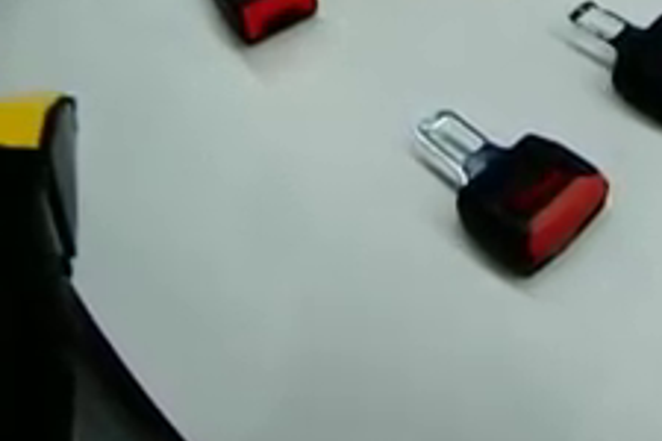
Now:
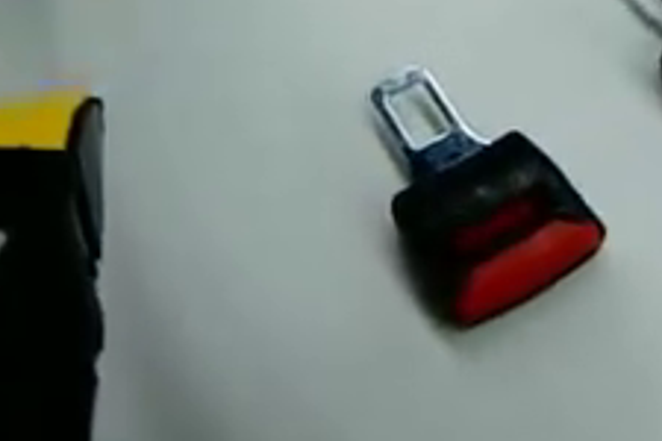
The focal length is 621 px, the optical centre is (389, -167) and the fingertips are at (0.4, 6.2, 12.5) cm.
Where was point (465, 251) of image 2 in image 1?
[521, 211]
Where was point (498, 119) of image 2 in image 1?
[512, 129]
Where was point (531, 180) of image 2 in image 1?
[555, 160]
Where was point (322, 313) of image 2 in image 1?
[412, 288]
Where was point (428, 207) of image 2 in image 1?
[485, 192]
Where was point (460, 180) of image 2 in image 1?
[503, 170]
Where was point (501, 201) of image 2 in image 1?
[539, 176]
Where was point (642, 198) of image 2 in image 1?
[624, 168]
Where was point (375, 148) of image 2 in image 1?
[423, 170]
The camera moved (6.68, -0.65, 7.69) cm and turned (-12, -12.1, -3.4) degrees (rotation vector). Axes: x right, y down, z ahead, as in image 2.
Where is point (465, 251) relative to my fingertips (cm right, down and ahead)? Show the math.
Match in image 1: (521, 211)
Lens distortion: large, but it mostly cancels out here
Corrected for the turn = (521, 211) rotated by (12, 12.1, 3.4) degrees = (627, 78)
Parallax in y = 78 - 251 = -173 px
Pixels from centre = 78 - (-167) = 245 px
Depth = (focal length × move down - pixels from centre × move ahead) / parallax = (621 × (-0.65) - 245 × 7.69) / (-173) = (-403.65 - 1884.05) / (-173) = -2287.7 / (-173) = 13.2 cm
Right of the camera ≈ 1.9 cm
Down from the camera ≈ 10.7 cm
Offset = (right, down, depth) - fingertips = (1.9, 10.7, 13.2) - (0.4, 6.2, 12.5) = (1.5, 4.5, 0.7) cm
Between the fingers? no
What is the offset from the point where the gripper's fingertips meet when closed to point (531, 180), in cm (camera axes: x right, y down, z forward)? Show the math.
Match in image 1: (555, 160)
Lens distortion: too large to triangulate
Estimated depth ≈ 14.7 cm
Right of the camera ≈ 3.8 cm
Down from the camera ≈ 9.5 cm
Offset = (right, down, depth) - fingertips = (3.8, 9.5, 14.7) - (0.4, 6.2, 12.5) = (3.4, 3.3, 2.2) cm
Between the fingers? no
